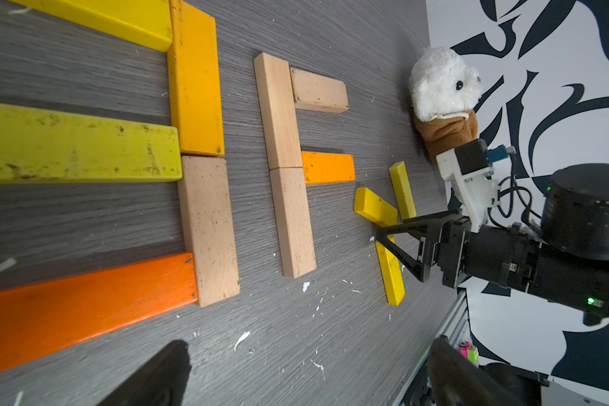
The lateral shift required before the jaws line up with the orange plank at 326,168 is 1 in to the right.
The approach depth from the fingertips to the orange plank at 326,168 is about 7 in.
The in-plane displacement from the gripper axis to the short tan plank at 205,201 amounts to 2 in to the left and 1 in up.
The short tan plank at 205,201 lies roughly 4 in from the fingertips.
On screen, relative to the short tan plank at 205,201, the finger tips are lower.
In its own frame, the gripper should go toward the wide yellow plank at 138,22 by 4 in to the left and 5 in up.
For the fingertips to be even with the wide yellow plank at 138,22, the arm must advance 4 in.
